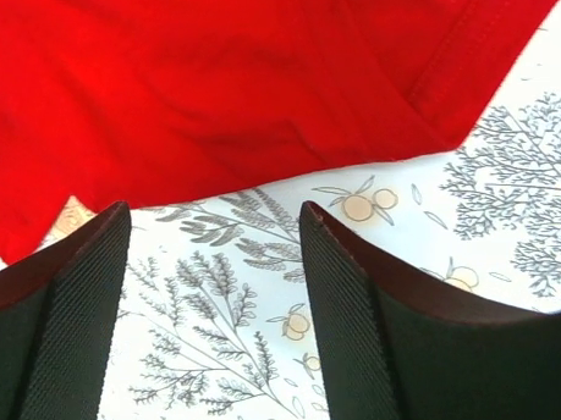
**Question:** Toward the red cloth at pixel (159, 28): must the fern-printed table cover at pixel (504, 215) shift left or right in the frame?
**Answer:** left

**Question:** Down or up in the picture: which way must the fern-printed table cover at pixel (504, 215) go to end up at the red cloth at pixel (159, 28)?
**Answer:** up

**Question:** Along the gripper's pointing axis, does a displacement of 0.04 m bring the fingertips beyond the plane level with the red cloth at pixel (159, 28)? Write 1 for yes and 0 for no.
**Answer:** 0

